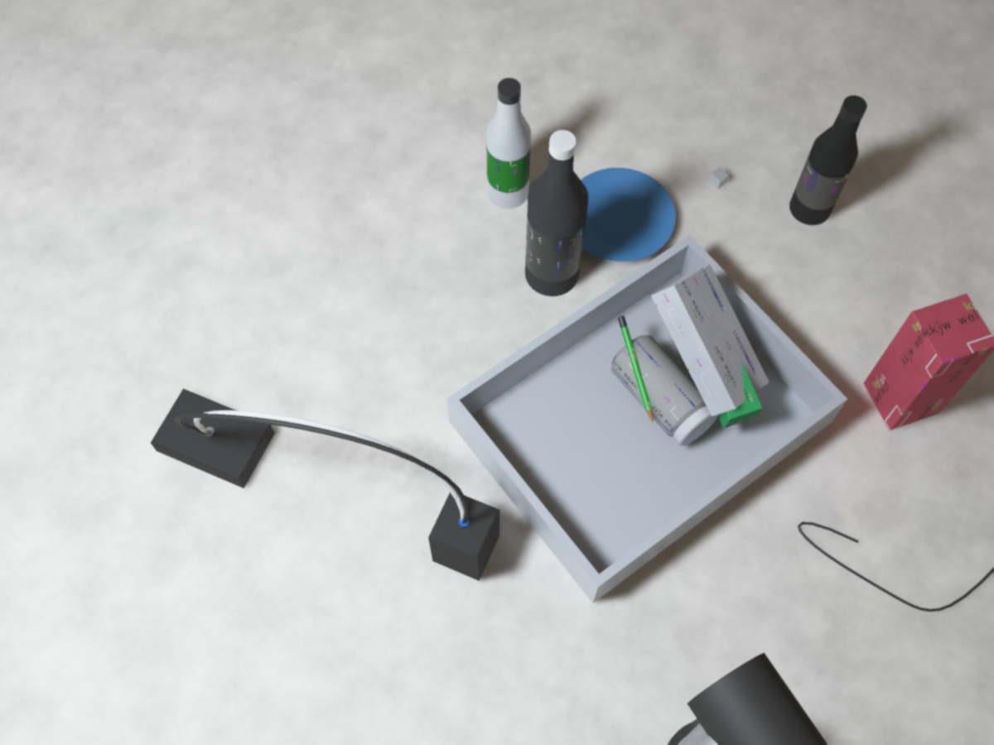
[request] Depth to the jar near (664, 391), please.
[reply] 1.46 m
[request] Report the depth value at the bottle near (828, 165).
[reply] 1.52 m
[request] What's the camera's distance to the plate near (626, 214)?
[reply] 1.65 m
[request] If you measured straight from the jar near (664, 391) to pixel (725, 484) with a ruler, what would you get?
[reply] 0.14 m
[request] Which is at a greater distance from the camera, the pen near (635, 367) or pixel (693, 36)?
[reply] Pixel (693, 36)
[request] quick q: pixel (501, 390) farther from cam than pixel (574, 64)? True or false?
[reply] False
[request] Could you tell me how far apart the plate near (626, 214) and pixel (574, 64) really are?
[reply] 0.28 m
